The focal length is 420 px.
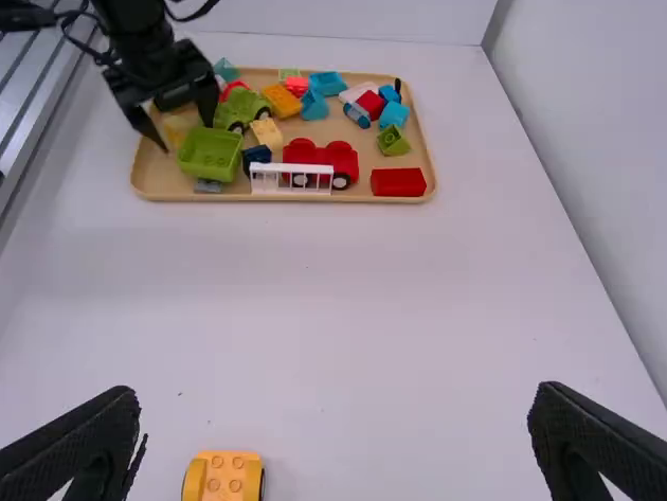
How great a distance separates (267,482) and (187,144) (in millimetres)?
372

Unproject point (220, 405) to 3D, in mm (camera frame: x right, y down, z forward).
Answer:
(-100, 137, 364)

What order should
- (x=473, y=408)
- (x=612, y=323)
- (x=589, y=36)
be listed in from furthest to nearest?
(x=589, y=36), (x=612, y=323), (x=473, y=408)

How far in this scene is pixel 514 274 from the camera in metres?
0.482

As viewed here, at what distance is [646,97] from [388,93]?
311 millimetres

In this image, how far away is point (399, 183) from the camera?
514 mm

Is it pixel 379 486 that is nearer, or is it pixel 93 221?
pixel 379 486

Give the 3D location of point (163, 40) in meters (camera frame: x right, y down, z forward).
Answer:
(-0.162, -0.200, 0.395)

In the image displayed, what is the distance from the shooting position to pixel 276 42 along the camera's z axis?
2.342 ft

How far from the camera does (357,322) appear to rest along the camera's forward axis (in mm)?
425

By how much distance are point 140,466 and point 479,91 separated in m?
0.698

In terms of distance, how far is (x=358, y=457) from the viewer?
35.2cm

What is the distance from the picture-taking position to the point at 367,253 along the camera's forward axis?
47.6cm

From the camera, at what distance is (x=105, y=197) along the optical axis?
1.589 feet

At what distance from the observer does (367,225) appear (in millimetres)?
502

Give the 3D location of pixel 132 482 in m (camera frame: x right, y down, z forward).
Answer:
(-0.158, 0.182, 0.321)

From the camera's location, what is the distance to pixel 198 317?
0.411 m

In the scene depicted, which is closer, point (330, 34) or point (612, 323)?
point (612, 323)

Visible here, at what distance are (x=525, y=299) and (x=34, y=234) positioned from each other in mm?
545

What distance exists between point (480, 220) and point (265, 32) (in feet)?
1.642

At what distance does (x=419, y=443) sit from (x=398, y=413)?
0.030m

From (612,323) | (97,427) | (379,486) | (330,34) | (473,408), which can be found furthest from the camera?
(330,34)

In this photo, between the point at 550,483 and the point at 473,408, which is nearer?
the point at 550,483
